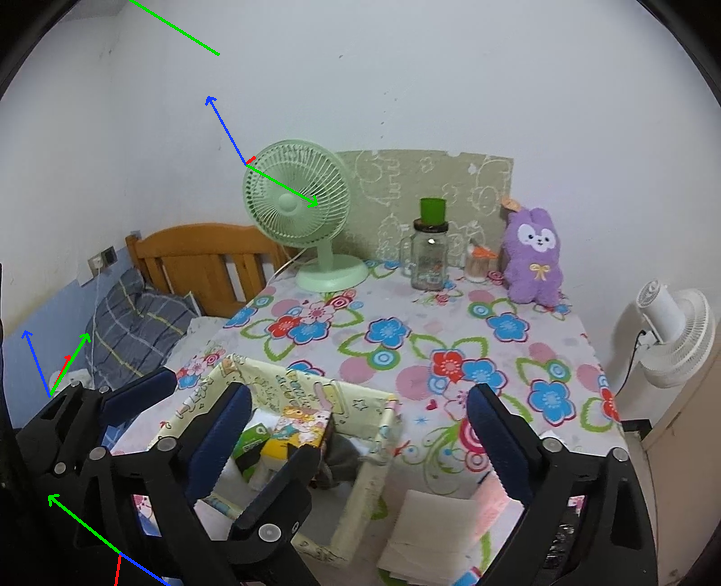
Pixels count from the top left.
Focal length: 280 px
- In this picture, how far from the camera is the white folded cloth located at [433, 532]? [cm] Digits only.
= 17.9
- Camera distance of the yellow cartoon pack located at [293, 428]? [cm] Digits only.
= 23.8
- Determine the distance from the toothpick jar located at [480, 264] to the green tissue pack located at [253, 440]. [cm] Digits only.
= 54.6
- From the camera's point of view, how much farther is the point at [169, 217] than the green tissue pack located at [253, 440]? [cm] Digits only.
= 59.5
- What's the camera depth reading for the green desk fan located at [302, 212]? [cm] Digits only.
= 46.9
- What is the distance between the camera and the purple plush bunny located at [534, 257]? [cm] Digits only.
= 47.7
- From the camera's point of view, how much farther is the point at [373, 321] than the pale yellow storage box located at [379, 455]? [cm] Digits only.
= 31.0
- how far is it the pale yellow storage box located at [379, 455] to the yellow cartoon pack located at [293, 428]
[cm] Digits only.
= 9.0
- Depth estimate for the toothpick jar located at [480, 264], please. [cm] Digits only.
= 56.7
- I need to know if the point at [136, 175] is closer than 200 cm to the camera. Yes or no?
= yes
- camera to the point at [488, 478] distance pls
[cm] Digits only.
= 22.9
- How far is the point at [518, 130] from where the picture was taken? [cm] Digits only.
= 44.3
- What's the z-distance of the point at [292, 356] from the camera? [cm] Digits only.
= 43.5
